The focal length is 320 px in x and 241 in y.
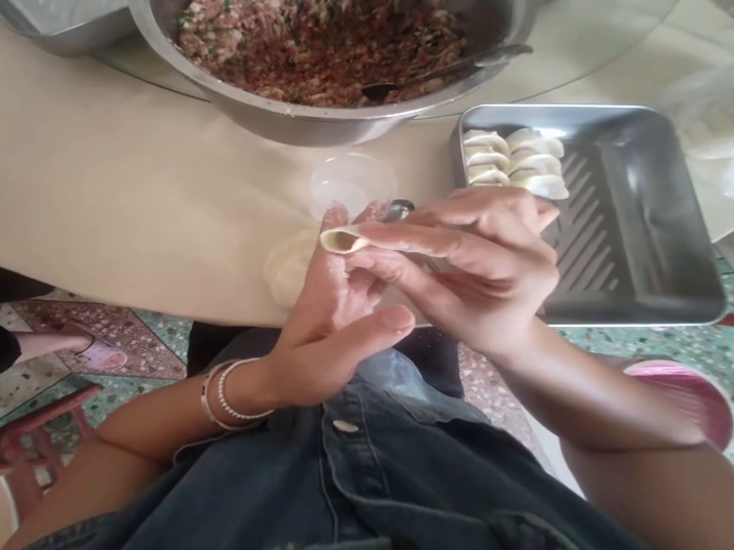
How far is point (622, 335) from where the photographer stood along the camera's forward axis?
138.5 centimetres

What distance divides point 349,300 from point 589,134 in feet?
1.190

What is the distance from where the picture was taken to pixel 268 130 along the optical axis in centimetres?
24.3

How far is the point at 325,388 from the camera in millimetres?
153

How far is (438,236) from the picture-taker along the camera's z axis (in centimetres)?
14.6

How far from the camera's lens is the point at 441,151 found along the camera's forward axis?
1.089 ft

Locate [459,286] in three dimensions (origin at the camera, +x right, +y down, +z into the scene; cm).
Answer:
(4.1, 0.6, 16.8)

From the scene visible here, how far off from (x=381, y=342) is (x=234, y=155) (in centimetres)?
26.1

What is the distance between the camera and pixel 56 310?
2.798 ft

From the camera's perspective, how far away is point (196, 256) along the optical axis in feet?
0.860

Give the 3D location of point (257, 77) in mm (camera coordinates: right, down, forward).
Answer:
(-87, -218, 231)

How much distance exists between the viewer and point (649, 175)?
0.363m

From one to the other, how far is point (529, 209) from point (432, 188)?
0.184 metres

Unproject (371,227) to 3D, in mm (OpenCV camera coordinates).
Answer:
(2, -29, 151)

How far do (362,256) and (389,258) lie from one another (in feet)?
0.042

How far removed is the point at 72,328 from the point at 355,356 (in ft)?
3.801

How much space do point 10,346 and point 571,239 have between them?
0.950 m

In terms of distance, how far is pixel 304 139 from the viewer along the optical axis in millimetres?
258
